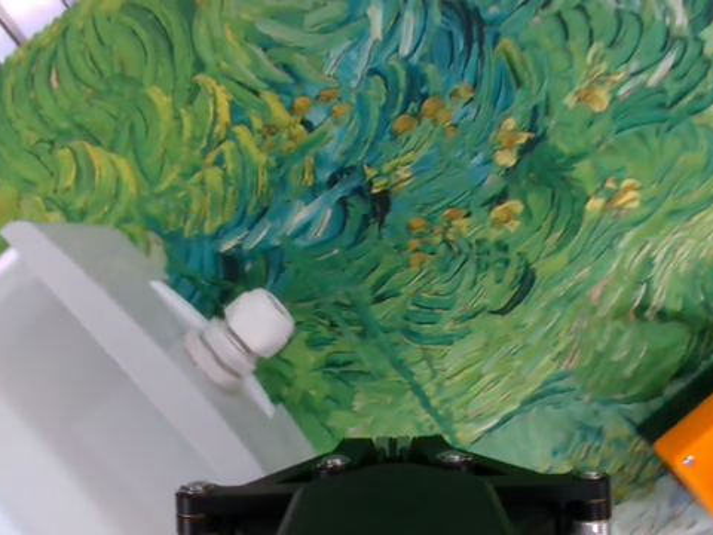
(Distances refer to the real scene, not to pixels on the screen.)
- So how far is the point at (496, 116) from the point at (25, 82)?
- 296 millimetres.
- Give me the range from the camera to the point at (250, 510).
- 130 millimetres.
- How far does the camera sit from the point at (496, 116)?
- 429 millimetres.
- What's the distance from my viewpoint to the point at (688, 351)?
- 435 millimetres.
